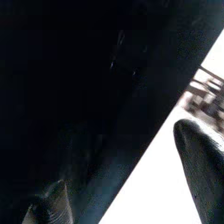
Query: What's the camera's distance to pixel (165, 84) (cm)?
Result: From the viewpoint of this photo, pixel (165, 84) is 7.3 centimetres away.
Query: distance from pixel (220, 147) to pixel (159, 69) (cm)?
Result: distance from pixel (220, 147) to pixel (159, 69) is roughly 3.6 centimetres
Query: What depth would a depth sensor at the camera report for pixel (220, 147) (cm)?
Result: The range from the camera to pixel (220, 147) is 6.7 centimetres.
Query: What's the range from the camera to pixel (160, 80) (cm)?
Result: Relative to the camera, pixel (160, 80) sits at a depth of 7.2 centimetres.
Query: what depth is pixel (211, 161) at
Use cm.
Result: The range from the camera to pixel (211, 161) is 6.5 centimetres.
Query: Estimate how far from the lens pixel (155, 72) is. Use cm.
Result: The camera is separated from pixel (155, 72) by 7.1 centimetres.
